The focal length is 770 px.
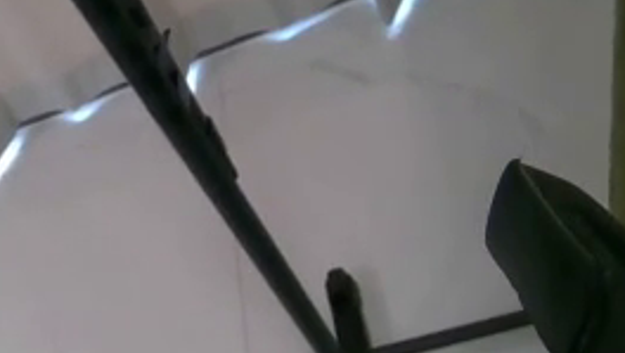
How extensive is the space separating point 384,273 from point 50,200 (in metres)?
0.638

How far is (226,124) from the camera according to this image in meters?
1.329

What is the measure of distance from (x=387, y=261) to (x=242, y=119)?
0.394m

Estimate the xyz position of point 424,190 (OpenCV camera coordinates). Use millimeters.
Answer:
(149, 21, 1131)

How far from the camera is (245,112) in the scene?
1.337 meters

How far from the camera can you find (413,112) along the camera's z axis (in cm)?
122.8

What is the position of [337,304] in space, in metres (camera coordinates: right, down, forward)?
(0.028, 0.165, 1.018)

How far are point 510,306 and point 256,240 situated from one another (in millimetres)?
451

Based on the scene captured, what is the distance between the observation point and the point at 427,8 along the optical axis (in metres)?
1.352

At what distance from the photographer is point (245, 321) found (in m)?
1.072

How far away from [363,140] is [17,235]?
0.628 metres

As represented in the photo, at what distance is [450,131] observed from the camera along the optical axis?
118.5cm

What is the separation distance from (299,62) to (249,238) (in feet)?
2.536

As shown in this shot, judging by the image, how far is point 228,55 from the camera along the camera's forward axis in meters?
1.430

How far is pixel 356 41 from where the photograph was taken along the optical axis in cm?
135.5

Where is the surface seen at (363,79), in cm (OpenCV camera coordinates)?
(7.5, -15.6, 130.0)

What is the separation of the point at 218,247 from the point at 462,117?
1.314ft

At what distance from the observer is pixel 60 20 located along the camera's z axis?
4.331 feet
